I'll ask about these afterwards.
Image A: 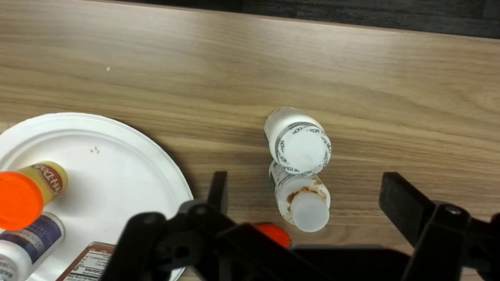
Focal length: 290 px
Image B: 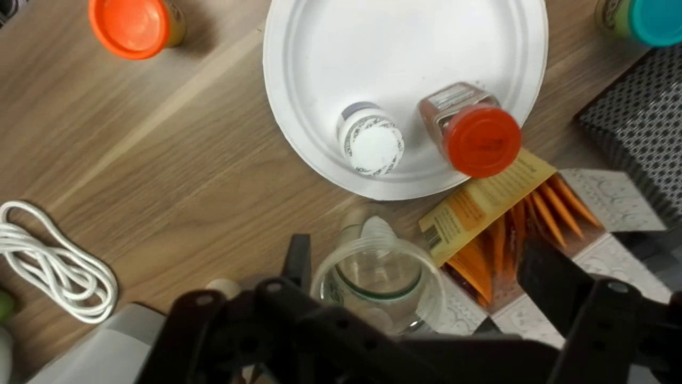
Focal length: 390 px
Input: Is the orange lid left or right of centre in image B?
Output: Right
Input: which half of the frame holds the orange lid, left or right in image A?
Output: Left
